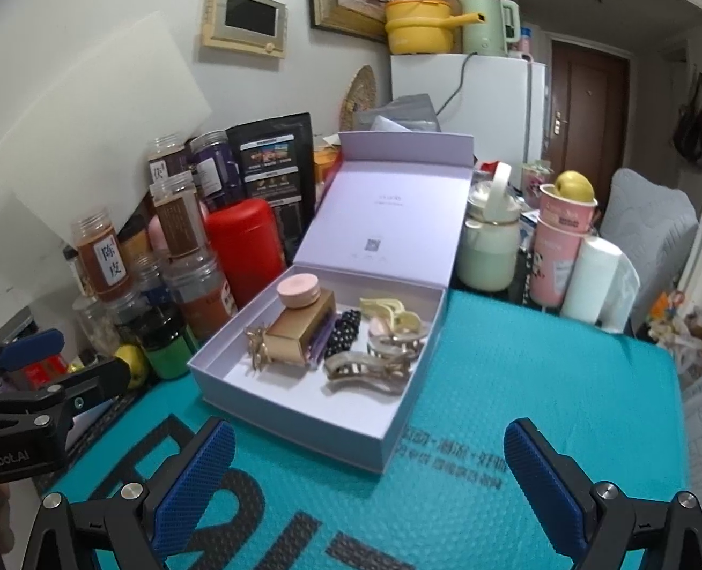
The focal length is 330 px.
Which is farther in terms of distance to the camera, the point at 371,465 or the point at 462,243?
the point at 462,243

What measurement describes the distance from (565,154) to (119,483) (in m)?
4.090

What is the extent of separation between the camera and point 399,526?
0.690ft

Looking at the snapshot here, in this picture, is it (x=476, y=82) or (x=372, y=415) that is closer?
(x=372, y=415)

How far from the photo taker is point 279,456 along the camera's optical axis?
0.910ft

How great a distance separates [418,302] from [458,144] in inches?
10.05

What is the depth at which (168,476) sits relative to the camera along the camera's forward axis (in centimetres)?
7.0

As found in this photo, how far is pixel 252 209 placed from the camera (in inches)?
17.00

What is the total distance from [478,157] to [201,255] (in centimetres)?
92.2

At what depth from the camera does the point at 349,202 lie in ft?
1.651

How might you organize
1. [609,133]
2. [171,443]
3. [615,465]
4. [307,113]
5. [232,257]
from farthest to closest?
[609,133]
[307,113]
[232,257]
[171,443]
[615,465]

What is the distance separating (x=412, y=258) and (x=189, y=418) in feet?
1.104

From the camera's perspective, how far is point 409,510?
0.221 meters

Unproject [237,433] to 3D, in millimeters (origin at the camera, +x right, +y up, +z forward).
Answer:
(-120, -151, 303)

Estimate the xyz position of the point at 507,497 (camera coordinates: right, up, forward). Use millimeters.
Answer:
(132, -178, 215)

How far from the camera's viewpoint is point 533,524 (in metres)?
0.188

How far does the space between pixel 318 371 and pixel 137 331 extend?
238mm

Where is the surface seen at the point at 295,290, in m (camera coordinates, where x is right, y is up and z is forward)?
(-0.064, -0.005, 0.379)

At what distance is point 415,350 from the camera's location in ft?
1.196

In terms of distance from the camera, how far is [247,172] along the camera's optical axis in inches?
19.48

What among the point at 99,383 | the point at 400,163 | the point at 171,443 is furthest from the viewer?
the point at 400,163

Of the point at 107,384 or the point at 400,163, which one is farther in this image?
the point at 400,163

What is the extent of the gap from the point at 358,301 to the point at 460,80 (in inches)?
34.10
